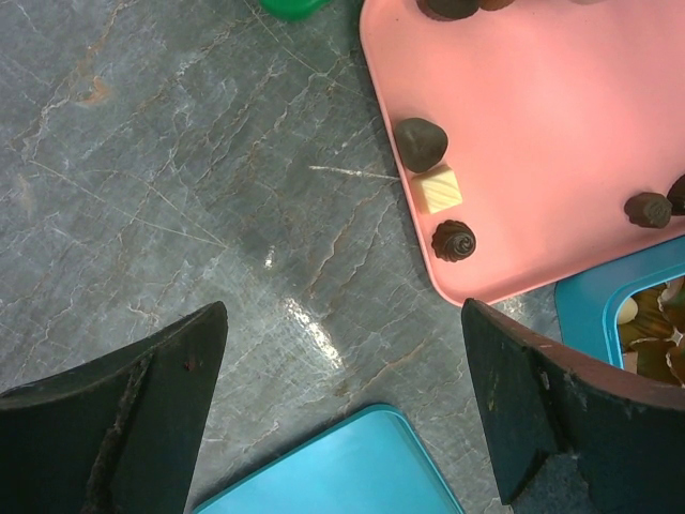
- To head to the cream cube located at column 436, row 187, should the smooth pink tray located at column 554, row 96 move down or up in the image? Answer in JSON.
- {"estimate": "down"}
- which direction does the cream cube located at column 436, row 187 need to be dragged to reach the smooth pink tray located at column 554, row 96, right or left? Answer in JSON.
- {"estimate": "right"}
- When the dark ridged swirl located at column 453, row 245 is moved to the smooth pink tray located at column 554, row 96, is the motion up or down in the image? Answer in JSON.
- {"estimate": "up"}
